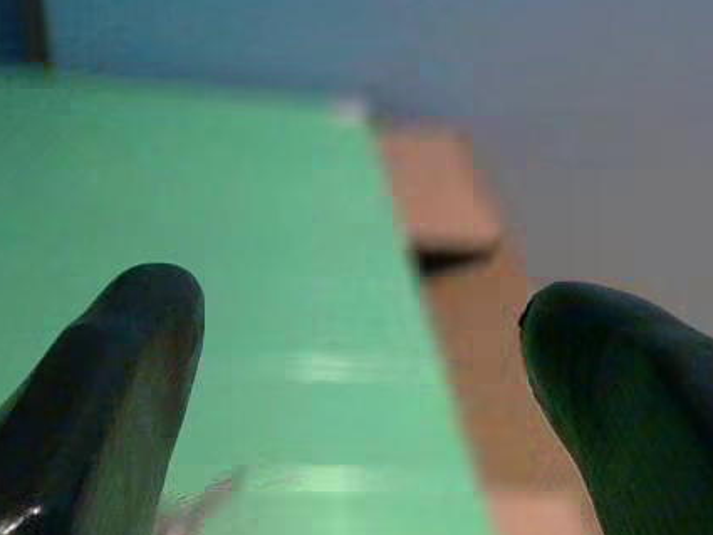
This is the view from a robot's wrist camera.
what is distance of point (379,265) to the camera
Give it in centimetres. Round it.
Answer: Depth: 40 cm.
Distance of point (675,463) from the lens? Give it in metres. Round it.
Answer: About 0.07 m from the camera.
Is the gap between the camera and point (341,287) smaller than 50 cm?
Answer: yep
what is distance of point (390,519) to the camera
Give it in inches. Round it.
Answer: Its depth is about 11 in.
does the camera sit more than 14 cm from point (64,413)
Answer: nope
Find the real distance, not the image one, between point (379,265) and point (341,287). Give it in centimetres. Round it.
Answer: 3 cm or so.
